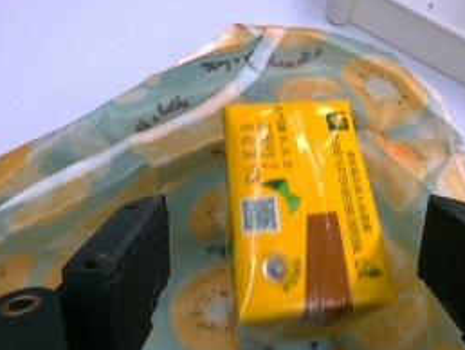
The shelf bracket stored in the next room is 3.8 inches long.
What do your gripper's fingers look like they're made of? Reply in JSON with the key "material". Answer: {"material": "black plastic"}
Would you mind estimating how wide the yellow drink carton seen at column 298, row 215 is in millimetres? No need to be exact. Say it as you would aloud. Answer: thirty-nine millimetres
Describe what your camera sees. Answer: A yellow carton with a QR code stands between two black gripper fingers on a crumpled green sheet or bag printed with orange slices, which rests on a pale surface.
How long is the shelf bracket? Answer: The shelf bracket is 3.8 inches long.
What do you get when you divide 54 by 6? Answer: Dividing 54 by 6 gives 9.
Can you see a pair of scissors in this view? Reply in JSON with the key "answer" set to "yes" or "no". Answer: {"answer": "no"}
